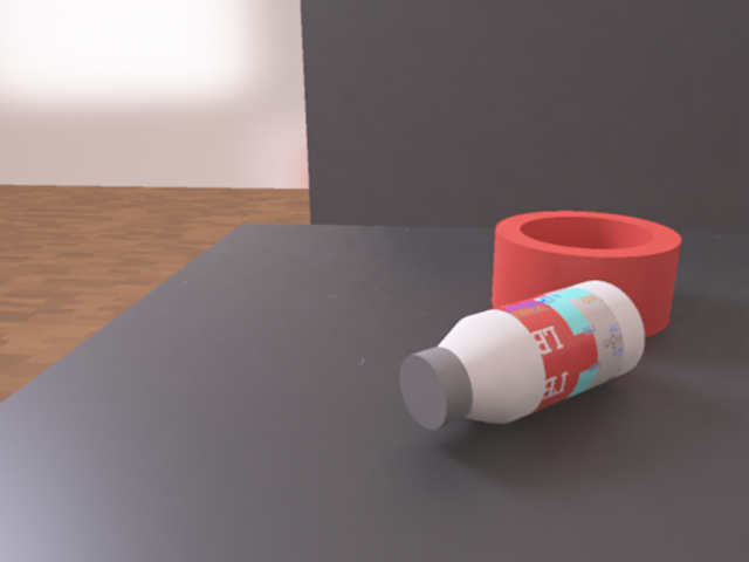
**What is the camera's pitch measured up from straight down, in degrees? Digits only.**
71

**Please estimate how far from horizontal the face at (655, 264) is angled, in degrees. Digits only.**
90

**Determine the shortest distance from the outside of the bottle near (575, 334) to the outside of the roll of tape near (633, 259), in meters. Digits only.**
0.022

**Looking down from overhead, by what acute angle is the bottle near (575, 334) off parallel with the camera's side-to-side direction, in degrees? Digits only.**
33

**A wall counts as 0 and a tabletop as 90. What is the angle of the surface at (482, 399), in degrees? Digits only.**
6

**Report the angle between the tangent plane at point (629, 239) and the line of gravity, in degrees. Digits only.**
0

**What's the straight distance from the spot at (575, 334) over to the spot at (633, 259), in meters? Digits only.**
0.091

